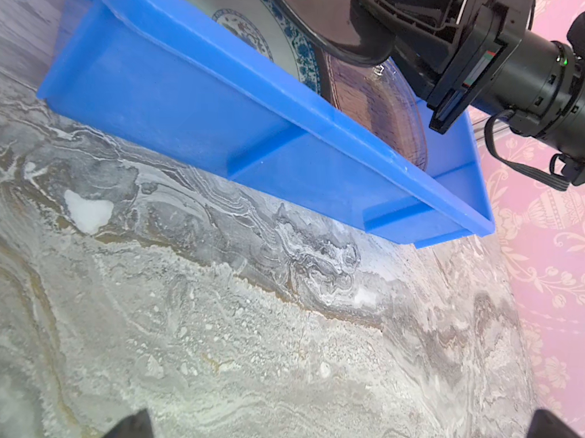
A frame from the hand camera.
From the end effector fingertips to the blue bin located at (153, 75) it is 14 centimeters.
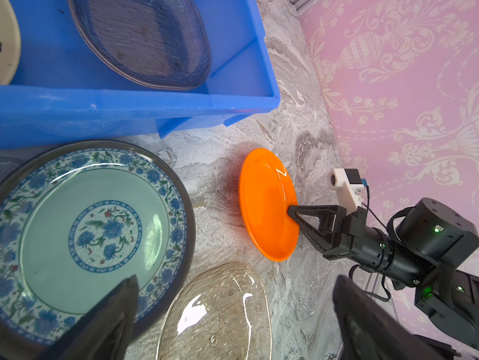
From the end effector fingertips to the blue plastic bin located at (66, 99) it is 11 centimeters.
